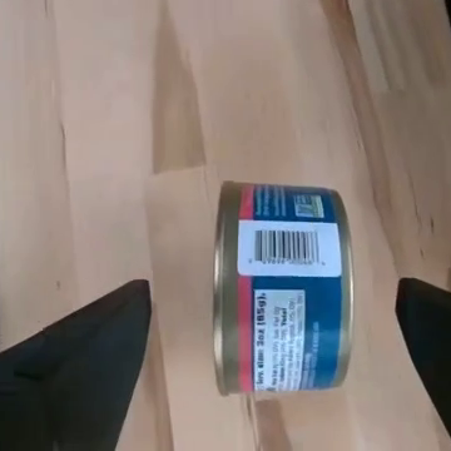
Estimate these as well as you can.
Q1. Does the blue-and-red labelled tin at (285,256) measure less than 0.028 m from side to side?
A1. No.

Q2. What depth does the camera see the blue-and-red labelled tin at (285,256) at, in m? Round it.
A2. Roughly 0.13 m.

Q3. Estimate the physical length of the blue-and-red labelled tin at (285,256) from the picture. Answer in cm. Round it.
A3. I make the blue-and-red labelled tin at (285,256) about 7 cm.

